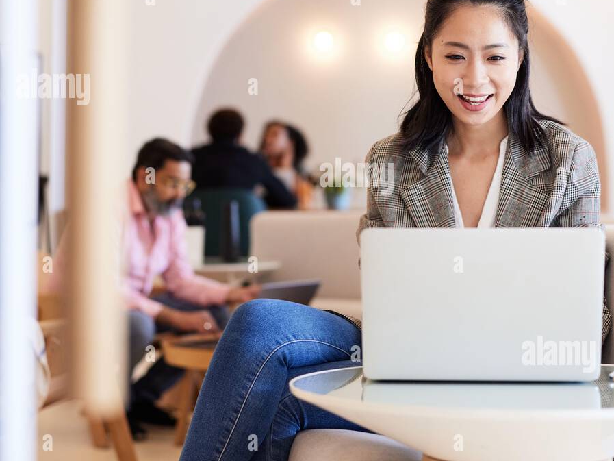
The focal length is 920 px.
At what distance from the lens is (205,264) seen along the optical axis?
179 inches

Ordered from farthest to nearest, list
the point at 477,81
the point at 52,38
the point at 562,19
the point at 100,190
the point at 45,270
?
the point at 562,19
the point at 477,81
the point at 45,270
the point at 52,38
the point at 100,190

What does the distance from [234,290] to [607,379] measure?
98.0 inches

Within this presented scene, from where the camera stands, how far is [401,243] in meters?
1.34

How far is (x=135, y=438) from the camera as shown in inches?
141

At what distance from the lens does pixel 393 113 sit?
8.09 meters

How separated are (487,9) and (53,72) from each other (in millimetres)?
1154

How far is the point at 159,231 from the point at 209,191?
66.9 inches

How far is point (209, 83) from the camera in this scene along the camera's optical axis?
27.8ft

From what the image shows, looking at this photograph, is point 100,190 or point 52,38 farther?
point 52,38

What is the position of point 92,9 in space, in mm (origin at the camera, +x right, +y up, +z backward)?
(-157, 161, -677)

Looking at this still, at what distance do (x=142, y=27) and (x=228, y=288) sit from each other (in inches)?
144

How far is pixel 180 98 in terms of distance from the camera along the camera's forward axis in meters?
6.91

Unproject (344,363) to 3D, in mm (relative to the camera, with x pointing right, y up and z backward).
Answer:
(72, -254, -1769)

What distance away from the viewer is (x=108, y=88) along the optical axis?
68cm

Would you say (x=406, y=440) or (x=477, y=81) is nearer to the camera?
(x=406, y=440)

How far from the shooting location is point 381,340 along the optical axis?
4.46ft

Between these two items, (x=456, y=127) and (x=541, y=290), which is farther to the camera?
(x=456, y=127)

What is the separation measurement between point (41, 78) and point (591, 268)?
79 cm

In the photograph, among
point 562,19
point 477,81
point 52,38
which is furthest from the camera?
point 562,19

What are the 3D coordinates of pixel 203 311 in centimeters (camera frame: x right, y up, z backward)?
(-42, -33, -382)

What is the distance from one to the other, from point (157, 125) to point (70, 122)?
6.31 m

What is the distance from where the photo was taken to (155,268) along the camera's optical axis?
3.76 metres
